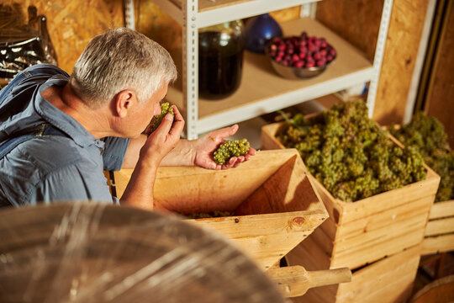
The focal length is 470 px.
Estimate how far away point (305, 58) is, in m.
2.338
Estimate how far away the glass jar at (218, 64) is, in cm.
210.9
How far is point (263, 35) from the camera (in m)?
2.504
